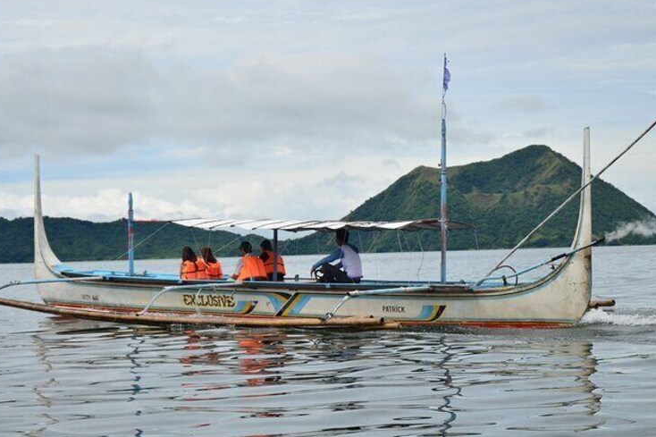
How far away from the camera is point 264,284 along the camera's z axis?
2182 cm

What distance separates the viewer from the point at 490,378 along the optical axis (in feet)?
41.2

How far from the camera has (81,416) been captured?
10.2 m

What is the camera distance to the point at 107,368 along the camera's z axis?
15141 millimetres

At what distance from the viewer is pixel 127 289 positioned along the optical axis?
2466 cm

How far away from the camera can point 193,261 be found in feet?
79.9

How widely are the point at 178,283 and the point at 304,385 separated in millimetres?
11726

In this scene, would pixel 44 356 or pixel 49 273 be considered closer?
pixel 44 356

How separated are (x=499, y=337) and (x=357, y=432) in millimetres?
10345

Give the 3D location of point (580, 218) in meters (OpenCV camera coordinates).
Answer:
(5.46, 0.00, 19.22)

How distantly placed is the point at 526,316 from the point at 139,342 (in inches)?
341

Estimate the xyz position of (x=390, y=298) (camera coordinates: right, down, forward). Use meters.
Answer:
(1.45, 1.87, 20.65)

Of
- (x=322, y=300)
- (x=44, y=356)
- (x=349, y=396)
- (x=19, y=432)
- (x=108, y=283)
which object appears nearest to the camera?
(x=19, y=432)

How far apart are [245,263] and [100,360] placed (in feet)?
21.5

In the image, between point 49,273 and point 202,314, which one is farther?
point 49,273

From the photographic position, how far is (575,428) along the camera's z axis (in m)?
8.68

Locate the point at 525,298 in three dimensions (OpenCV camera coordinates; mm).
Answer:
(4407, 1791, 19759)

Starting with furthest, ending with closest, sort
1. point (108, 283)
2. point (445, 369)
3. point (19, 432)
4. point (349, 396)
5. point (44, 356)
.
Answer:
1. point (108, 283)
2. point (44, 356)
3. point (445, 369)
4. point (349, 396)
5. point (19, 432)

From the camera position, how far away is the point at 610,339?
1763cm

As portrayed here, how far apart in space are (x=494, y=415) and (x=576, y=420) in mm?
893

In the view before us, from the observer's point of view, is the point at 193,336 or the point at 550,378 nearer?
the point at 550,378

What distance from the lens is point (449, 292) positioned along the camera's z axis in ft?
66.0

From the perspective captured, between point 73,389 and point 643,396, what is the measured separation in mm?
7705
